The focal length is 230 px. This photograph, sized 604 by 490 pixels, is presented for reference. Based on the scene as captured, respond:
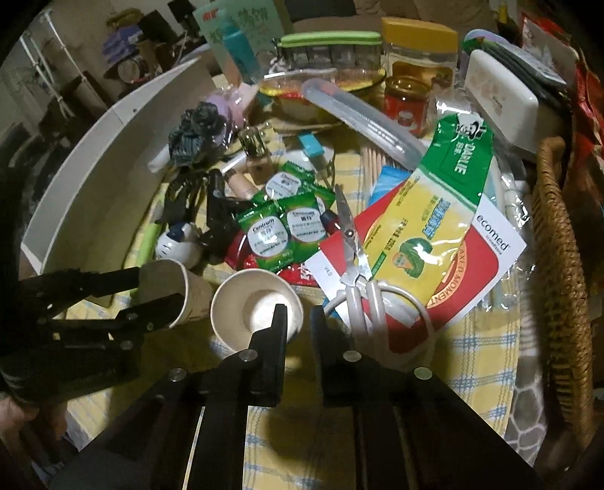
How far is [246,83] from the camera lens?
0.263 metres

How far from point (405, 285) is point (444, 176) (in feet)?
0.276

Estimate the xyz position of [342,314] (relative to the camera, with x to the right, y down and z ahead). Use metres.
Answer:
(0.030, 0.043, 0.145)

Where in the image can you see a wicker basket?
(558, 264)

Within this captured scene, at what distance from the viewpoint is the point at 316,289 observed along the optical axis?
162mm

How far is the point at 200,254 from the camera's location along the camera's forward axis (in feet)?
0.590

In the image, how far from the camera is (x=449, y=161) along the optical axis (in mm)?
138

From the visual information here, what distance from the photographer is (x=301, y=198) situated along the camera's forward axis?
18.5 cm

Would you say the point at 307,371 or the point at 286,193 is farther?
the point at 286,193

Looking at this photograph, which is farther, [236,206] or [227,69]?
[227,69]

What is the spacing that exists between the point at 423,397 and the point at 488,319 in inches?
4.80

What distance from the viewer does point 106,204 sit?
0.617 ft

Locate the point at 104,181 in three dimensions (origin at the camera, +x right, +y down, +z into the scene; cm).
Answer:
(-20.9, -7.3, 18.0)

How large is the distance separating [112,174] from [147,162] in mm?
58

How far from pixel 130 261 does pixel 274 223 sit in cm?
18.7

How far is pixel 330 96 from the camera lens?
18.3 centimetres

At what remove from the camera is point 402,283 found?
0.129 metres

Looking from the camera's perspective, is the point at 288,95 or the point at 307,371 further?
the point at 288,95
